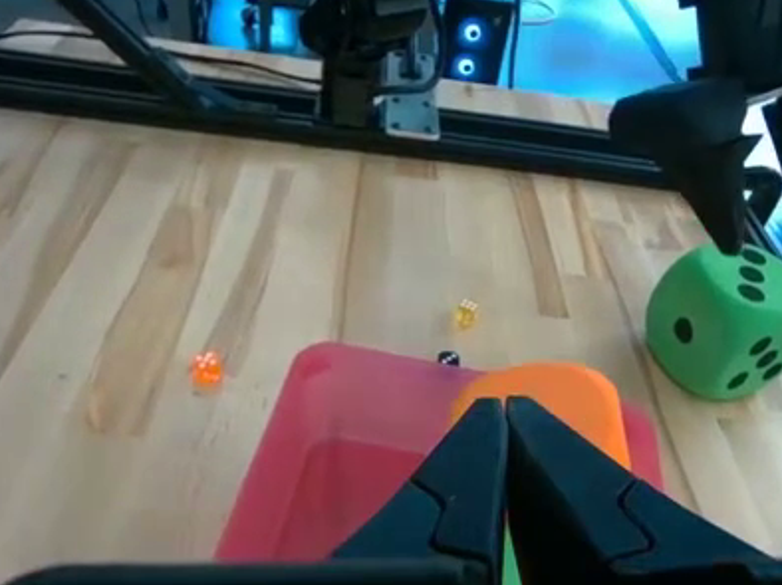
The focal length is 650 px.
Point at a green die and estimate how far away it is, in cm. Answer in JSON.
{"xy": [733, 300], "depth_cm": 39.7}
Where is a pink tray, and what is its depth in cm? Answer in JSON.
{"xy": [360, 423], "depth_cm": 36.8}
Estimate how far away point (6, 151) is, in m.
0.51
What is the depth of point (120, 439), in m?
0.34
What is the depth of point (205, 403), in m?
0.37
